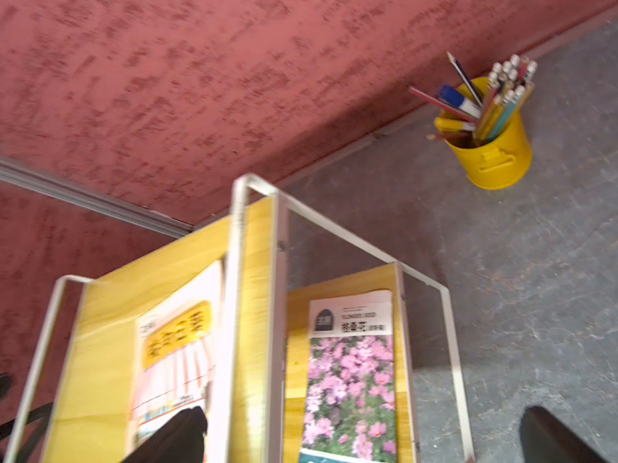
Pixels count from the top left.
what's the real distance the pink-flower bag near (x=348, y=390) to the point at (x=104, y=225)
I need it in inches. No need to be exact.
31 in
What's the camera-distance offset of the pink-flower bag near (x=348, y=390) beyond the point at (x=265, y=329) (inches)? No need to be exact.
5 in
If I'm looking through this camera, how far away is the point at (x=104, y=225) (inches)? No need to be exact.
35 in
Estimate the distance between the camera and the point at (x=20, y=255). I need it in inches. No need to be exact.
30 in
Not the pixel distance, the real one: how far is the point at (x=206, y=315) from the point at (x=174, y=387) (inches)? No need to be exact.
2 in
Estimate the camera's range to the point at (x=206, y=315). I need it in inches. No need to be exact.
9 in
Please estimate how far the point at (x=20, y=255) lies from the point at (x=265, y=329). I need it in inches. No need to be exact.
31 in
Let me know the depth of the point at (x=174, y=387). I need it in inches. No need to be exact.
9 in
